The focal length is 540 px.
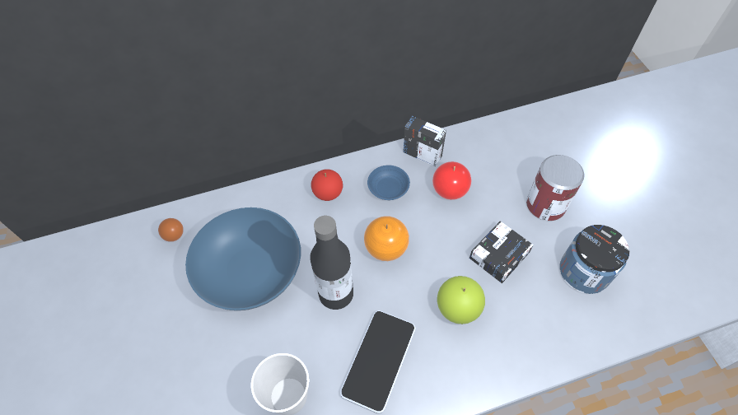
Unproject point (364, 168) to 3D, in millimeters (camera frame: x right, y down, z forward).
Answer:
(-9, -77, 1059)

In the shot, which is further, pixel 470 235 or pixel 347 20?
pixel 347 20

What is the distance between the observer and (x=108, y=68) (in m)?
1.149

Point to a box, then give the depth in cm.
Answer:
[501, 251], 92.2 cm

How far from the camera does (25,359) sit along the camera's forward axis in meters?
0.864

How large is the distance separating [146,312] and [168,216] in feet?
0.625

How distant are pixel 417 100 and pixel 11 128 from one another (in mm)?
1015

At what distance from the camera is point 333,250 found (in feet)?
2.488

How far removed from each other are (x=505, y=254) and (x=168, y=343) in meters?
0.581

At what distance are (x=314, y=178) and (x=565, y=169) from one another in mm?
443

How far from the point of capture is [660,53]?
2294 millimetres

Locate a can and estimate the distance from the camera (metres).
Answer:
(554, 187), 0.900 metres

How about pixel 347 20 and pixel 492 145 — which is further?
pixel 347 20

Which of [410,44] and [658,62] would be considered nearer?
[410,44]

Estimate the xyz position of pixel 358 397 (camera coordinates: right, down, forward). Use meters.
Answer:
(-0.016, 0.290, 0.817)

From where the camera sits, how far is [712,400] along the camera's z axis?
5.364 feet

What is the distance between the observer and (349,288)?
0.864 meters

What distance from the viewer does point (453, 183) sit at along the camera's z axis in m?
0.965

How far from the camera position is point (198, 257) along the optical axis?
92.6 cm

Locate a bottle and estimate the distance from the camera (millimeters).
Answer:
(331, 265), 774 millimeters

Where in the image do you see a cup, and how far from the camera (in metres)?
[281, 384], 0.833 metres
